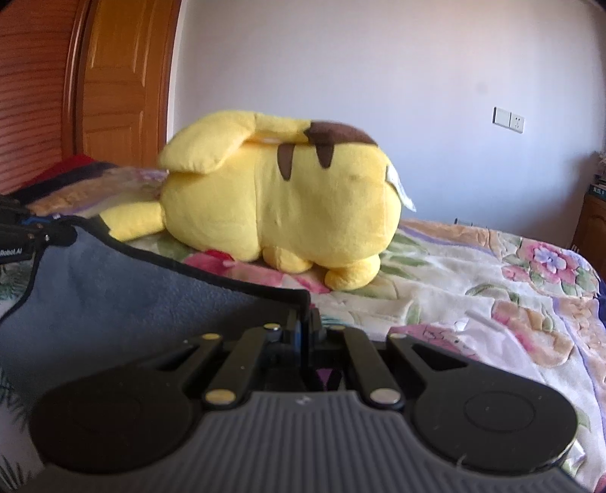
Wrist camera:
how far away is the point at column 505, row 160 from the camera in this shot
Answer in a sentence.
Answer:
The photo places the point at column 505, row 160 at a depth of 100.9 cm.
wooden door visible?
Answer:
yes
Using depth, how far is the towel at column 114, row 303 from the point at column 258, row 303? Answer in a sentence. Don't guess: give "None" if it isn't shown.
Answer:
The actual distance between the towel at column 114, row 303 and the point at column 258, row 303 is close to 10.8 cm.
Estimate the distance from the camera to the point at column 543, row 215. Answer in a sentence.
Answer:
The point at column 543, row 215 sits 100.9 cm from the camera.
